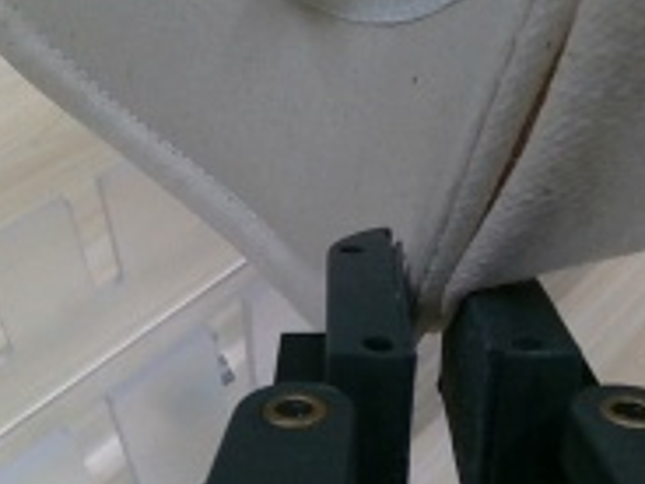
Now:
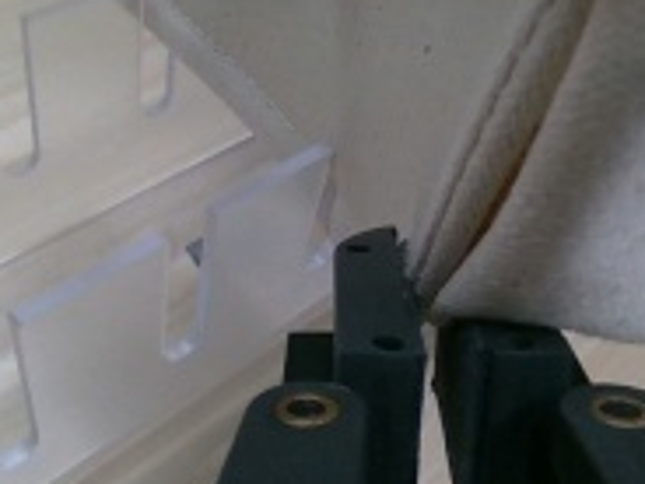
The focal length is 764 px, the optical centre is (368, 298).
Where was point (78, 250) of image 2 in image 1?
[63, 414]
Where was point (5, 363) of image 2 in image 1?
out of view
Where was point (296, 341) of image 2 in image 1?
on the gripper
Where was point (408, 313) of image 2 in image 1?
on the gripper
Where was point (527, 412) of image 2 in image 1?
on the gripper
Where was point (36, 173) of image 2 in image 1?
[15, 358]
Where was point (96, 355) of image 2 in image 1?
out of view
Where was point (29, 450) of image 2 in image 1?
out of view
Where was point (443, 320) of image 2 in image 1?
on the gripper
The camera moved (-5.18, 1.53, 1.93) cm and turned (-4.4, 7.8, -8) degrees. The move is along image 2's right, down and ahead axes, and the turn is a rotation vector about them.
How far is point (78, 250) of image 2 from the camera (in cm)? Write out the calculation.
In image 1: (63, 414)
Lens distortion: small
Corrected for the turn = (63, 414) rotated by (4.4, -7.8, 8) degrees = (-73, 307)
Parallax in x = -73 - 78 = -151 px
Pixels from centre = -73 - 368 = -441 px
Depth = (focal length * move right - pixels from centre * move ahead) / parallax = (764 * (-5.18) - (-441) * 1.93) / (-151) = (-3957.52 - (-851.13)) / (-151) = -3106.39 / (-151) = 20.6 cm
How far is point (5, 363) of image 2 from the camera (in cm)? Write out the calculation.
In image 1: out of view, so can't triangulate
Depth ~ 18.5 cm
